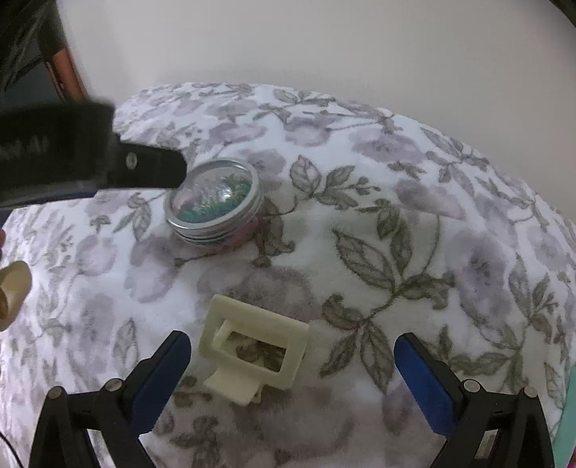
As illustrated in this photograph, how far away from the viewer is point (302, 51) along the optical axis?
28.4 cm

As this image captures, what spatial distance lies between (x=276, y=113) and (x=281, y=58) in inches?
5.05

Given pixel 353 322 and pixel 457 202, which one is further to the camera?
pixel 457 202

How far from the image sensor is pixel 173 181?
0.099m

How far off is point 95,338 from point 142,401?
0.120m

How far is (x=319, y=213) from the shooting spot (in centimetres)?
17.7

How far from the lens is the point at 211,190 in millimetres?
159

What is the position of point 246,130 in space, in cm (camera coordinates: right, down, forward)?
(-4.6, -11.6, 25.4)

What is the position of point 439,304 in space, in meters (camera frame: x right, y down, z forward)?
(0.097, 0.043, 0.131)

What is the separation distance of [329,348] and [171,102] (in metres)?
0.438

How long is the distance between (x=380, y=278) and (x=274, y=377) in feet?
0.290

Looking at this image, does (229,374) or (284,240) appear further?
(284,240)

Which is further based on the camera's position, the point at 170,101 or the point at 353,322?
the point at 170,101

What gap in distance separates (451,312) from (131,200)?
28.5 centimetres

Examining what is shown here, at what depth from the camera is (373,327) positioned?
5.01 inches

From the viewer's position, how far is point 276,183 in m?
0.199

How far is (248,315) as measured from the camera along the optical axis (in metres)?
0.109

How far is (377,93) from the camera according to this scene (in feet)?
0.900

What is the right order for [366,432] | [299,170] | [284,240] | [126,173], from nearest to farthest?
[126,173], [366,432], [284,240], [299,170]

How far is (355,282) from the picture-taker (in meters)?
0.145

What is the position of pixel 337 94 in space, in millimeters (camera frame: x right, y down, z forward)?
(69, -201, 306)

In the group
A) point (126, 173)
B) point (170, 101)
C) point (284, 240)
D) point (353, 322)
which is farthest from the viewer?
point (170, 101)

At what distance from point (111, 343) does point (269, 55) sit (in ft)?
1.357
